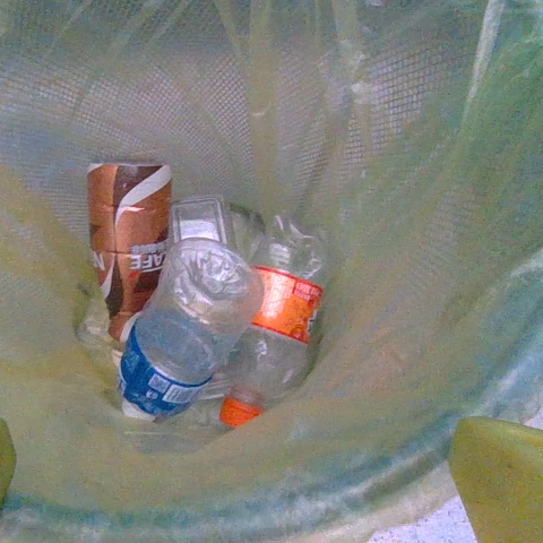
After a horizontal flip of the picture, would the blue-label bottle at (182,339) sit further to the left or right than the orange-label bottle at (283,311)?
right

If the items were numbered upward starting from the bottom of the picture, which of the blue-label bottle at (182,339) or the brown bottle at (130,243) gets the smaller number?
the blue-label bottle

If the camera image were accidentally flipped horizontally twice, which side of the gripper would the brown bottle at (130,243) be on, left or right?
left

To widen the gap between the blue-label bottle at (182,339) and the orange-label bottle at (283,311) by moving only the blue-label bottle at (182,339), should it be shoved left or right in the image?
left

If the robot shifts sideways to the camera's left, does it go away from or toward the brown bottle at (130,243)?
toward

